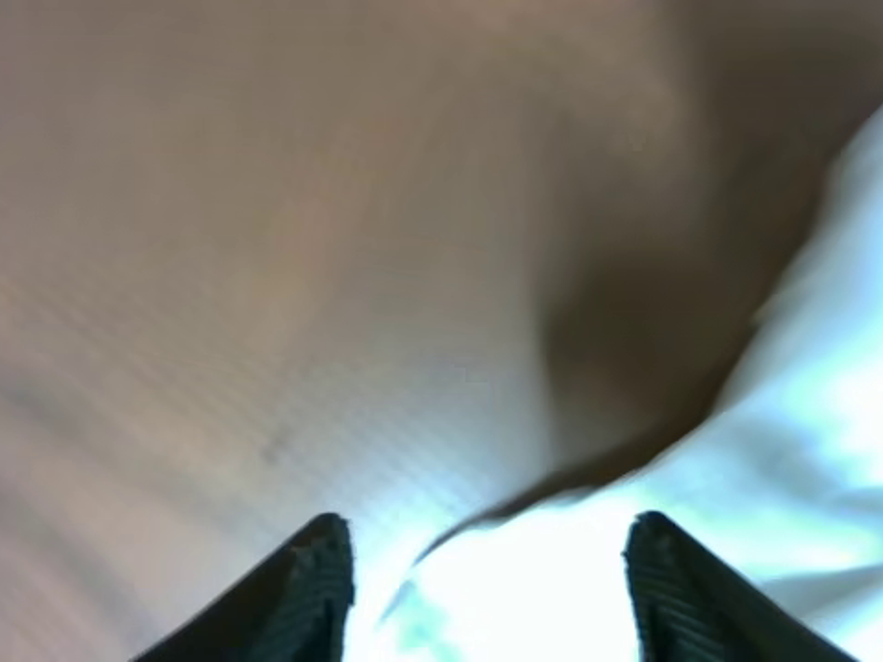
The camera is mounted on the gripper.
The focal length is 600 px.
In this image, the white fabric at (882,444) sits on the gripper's right.
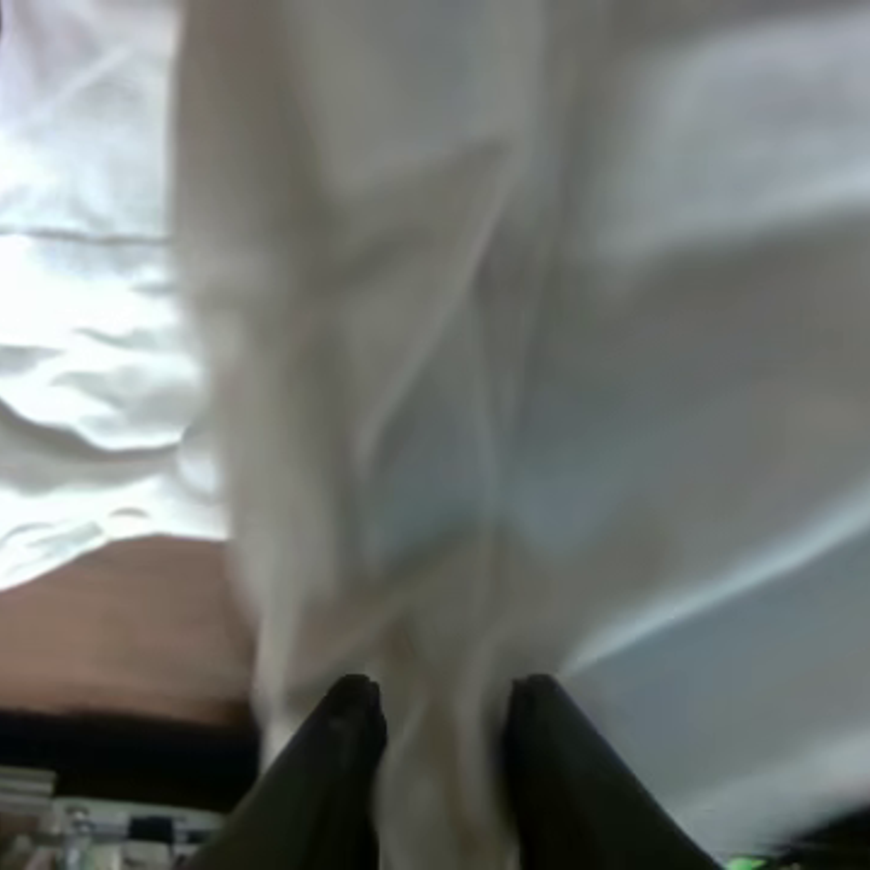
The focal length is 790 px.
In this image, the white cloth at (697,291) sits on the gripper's right.
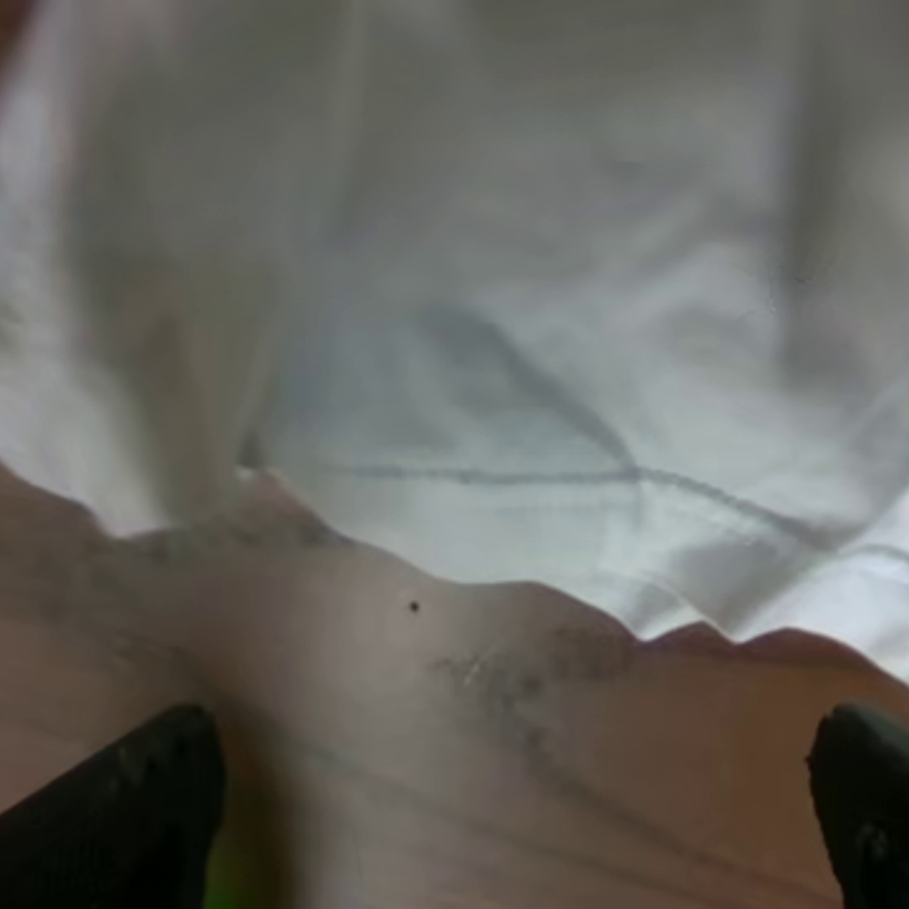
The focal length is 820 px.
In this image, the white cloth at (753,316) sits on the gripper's right.
